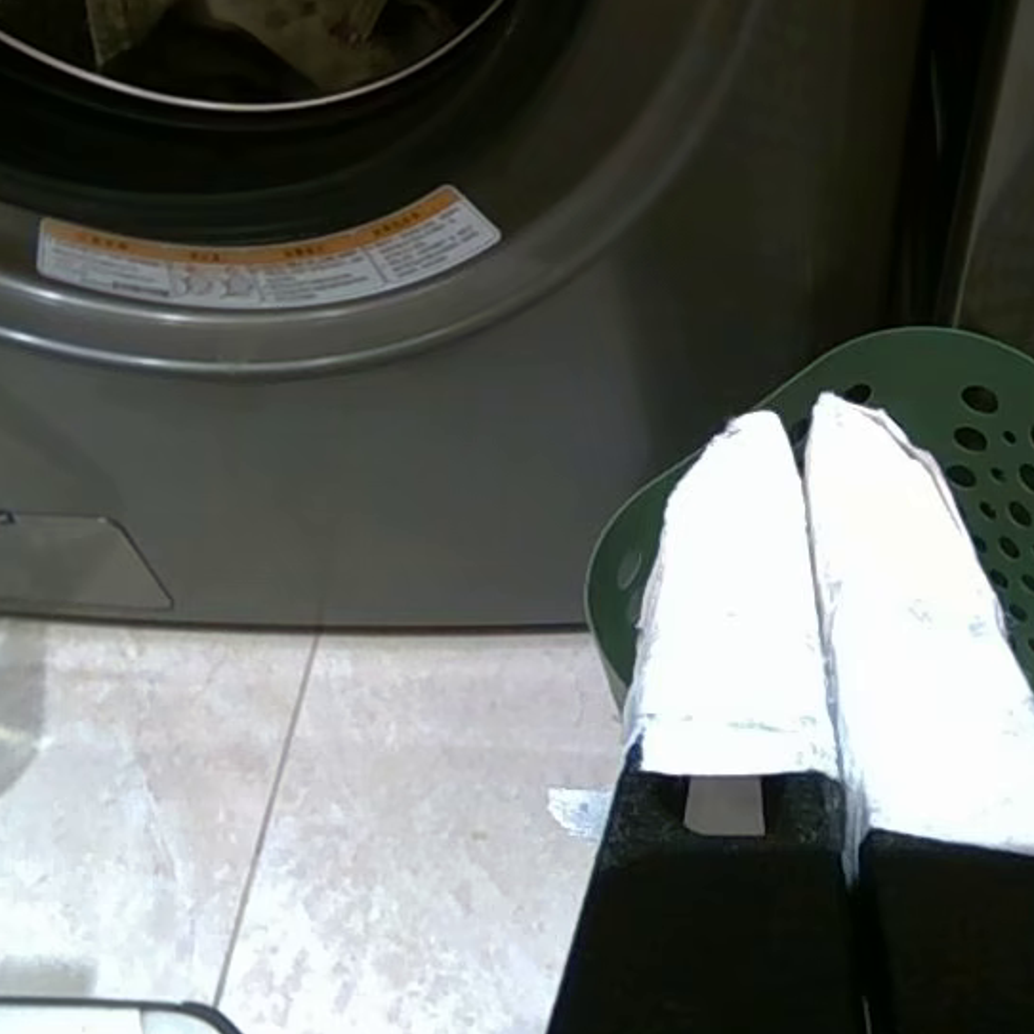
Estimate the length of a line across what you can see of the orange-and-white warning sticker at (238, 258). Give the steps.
Physical size ≈ 24.1 cm
Edge pixels: (43, 275), (501, 236)
Size in pixels = sqrt((501 - 43)^2 + (275 - 236)^2) = 460 px
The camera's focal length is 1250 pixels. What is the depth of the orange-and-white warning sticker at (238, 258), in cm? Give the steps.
Depth = focal length * physical size / size in pixels = 1250 * 24.1 / 460 = 65.5 cm
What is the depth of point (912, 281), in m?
0.650
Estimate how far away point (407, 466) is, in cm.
71.5
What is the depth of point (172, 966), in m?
0.740
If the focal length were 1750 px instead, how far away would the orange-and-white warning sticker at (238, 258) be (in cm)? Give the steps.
Depth = focal length * physical size / size in pixels = 1750 * 24.1 / 460 = 91.7 cm
